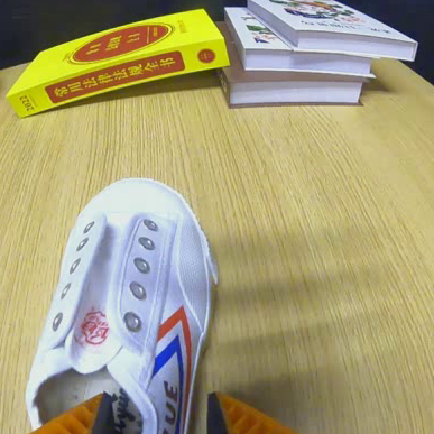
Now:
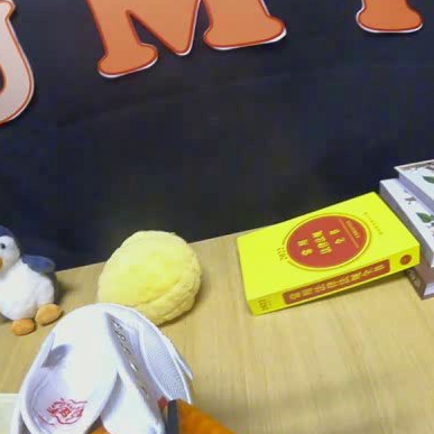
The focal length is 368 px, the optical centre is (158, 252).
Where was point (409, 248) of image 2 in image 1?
[210, 41]
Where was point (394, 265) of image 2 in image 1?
[189, 60]
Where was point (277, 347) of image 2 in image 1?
[24, 147]
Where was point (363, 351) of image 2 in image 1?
[119, 151]
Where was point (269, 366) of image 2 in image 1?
[6, 166]
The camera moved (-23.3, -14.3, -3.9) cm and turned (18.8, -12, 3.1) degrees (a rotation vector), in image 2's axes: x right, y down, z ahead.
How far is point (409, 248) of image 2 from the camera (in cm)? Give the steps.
In image 1: (210, 41)
Lens distortion: too large to triangulate
Depth by eye ≈ 43.8 cm
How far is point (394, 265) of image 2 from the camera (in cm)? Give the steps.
In image 1: (189, 60)
Lens distortion: too large to triangulate
Depth by eye ≈ 45.4 cm
